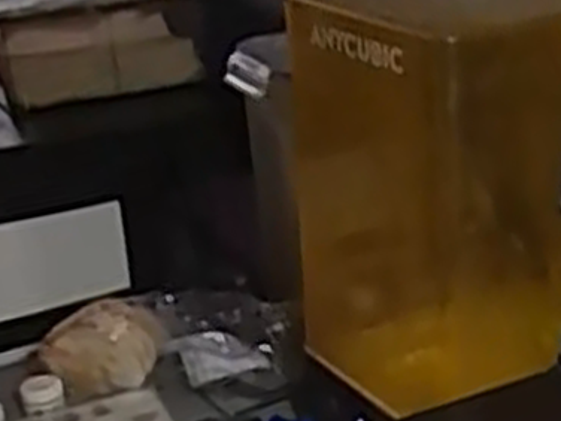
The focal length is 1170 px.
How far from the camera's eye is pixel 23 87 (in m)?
1.24

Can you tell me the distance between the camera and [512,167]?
2.489ft

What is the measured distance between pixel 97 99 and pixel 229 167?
156 millimetres

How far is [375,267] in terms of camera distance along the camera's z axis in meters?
1.33

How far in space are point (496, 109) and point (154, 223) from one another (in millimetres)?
598

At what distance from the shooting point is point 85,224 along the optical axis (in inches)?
46.69

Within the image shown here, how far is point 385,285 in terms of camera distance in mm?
1290

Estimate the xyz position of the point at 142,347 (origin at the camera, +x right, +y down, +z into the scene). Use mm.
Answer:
(-112, 115, 1031)

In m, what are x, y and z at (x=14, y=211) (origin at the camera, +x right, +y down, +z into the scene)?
(-0.239, 0.001, 1.155)

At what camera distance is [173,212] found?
1.24 meters

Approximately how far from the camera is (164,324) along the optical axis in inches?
40.17

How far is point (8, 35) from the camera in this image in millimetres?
1227

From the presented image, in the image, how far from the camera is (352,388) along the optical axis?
890 mm

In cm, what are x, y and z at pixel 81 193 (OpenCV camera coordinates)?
(-18.3, -1.6, 117.5)
